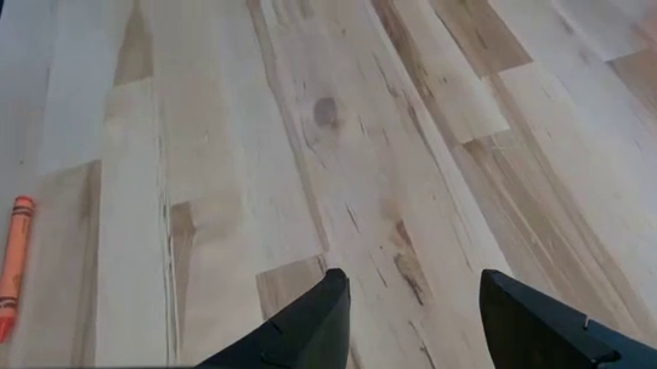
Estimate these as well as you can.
Relative to my fingers, the orange crayon @ (5, 308) is on my left.
Depth-wise, along the approach, the orange crayon @ (5, 308) lies in front of the fingers by 0.085 m.
